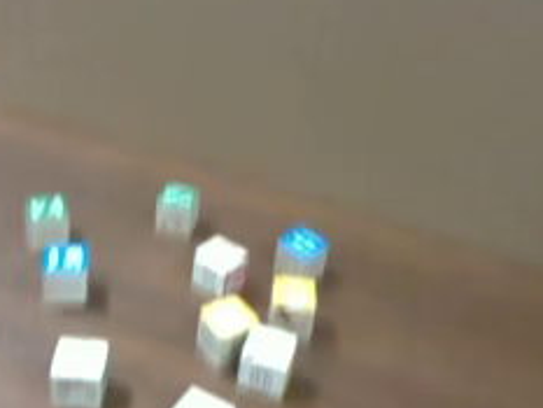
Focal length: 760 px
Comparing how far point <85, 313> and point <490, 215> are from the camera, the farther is point <490, 215>.
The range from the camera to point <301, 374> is 20 inches.
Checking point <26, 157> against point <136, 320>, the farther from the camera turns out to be point <26, 157>.
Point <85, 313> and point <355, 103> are 11 inches apart.
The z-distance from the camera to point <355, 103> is 26 inches.
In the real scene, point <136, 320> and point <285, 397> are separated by 5 inches, point to point.
